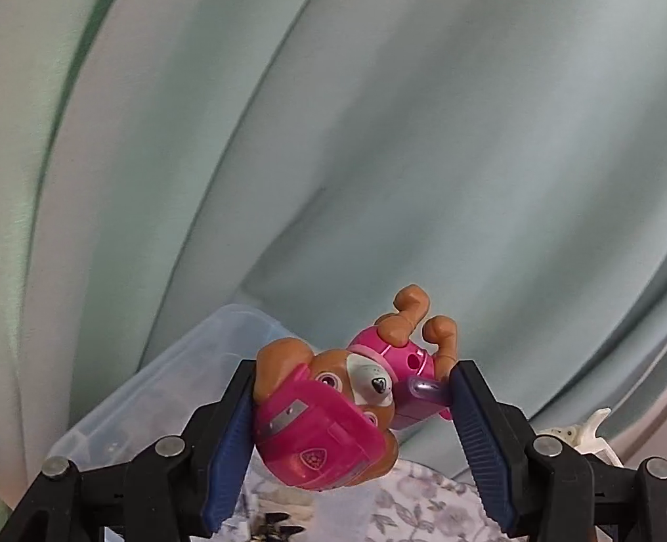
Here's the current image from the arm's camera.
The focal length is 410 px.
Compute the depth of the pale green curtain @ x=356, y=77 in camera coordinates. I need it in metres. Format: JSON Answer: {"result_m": 0.346}
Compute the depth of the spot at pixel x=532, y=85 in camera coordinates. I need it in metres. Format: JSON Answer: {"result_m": 0.313}
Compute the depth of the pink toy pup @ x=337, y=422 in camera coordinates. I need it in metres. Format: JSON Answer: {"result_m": 0.094}
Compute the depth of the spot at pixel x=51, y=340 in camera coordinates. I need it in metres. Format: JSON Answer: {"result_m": 0.243}
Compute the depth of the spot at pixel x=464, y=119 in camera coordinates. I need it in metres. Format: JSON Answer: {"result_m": 0.336}
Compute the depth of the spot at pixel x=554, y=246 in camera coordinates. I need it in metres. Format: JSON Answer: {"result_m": 0.383}
